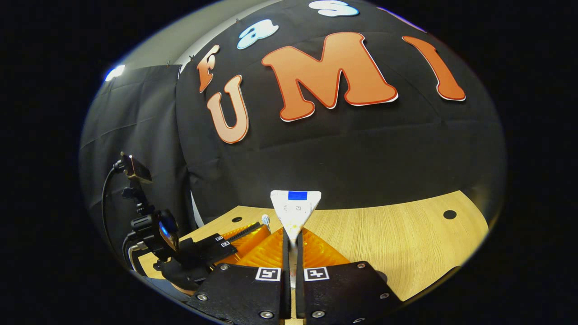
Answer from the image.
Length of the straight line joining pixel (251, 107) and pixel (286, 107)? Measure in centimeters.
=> 15.7 cm or so.
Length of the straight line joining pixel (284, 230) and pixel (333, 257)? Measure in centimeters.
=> 5.6 cm or so.
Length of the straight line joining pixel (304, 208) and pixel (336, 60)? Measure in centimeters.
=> 45.3 cm or so.
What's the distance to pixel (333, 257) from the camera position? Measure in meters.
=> Depth: 0.083 m.
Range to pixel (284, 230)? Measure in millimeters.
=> The depth is 125 mm.
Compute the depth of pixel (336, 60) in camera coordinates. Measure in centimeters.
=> I'd estimate 30.2 cm.
